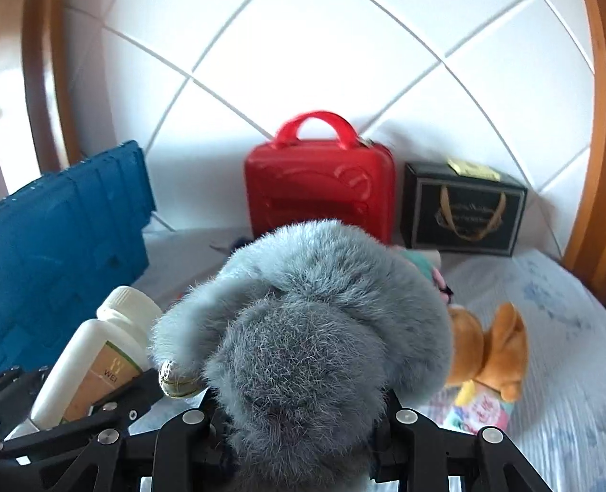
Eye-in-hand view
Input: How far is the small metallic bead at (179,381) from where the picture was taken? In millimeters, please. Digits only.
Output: 98
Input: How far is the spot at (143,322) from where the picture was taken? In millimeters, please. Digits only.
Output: 148
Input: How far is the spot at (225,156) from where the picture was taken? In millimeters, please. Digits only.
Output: 710
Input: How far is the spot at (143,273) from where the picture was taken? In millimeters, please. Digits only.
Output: 623
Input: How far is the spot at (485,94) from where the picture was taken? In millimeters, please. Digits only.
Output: 518
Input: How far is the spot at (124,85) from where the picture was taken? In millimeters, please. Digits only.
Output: 627
